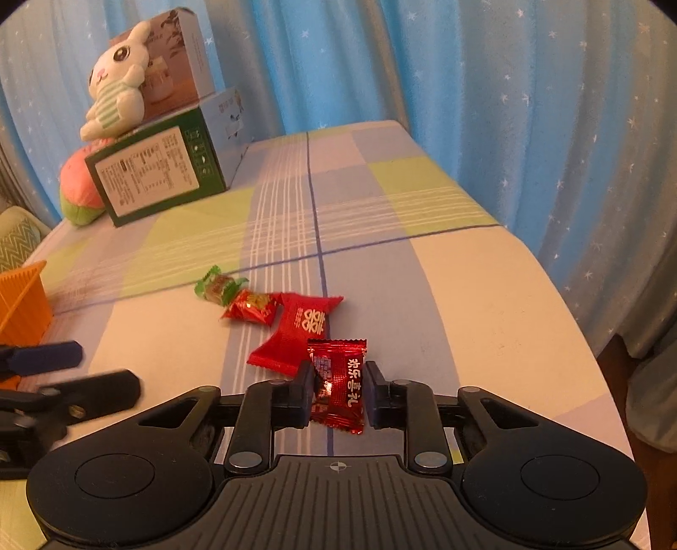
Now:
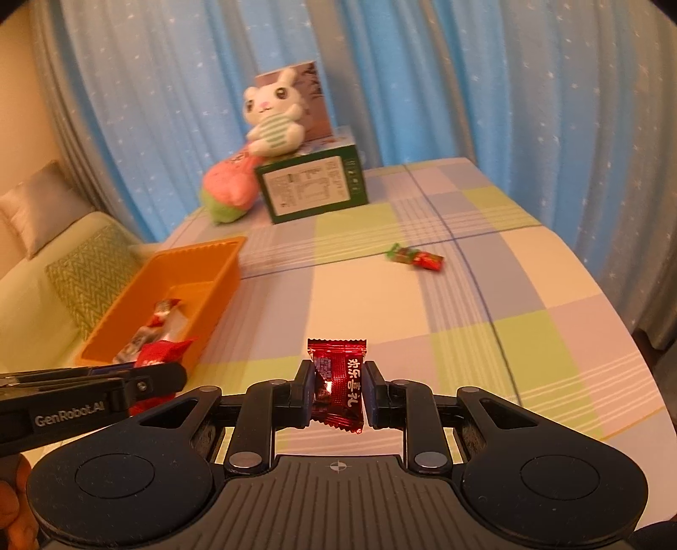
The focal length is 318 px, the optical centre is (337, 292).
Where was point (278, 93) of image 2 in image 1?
[117, 55]
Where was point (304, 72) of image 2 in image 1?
[163, 24]
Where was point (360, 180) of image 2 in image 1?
[211, 159]
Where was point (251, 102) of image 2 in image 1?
[92, 72]
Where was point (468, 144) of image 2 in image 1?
[397, 102]
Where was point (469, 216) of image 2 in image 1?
[364, 207]
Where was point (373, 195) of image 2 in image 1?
[240, 177]
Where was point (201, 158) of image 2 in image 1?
hidden
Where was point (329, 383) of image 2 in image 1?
moved
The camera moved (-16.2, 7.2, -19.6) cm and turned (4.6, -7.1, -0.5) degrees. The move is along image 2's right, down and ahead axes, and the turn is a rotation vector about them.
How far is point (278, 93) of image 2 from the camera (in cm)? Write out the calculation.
In image 1: (117, 55)
Lens distortion: too large to triangulate
Depth ≈ 53.4 cm
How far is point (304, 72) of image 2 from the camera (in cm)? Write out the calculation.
In image 1: (163, 24)
Lens distortion: too large to triangulate
Depth ≈ 56.7 cm
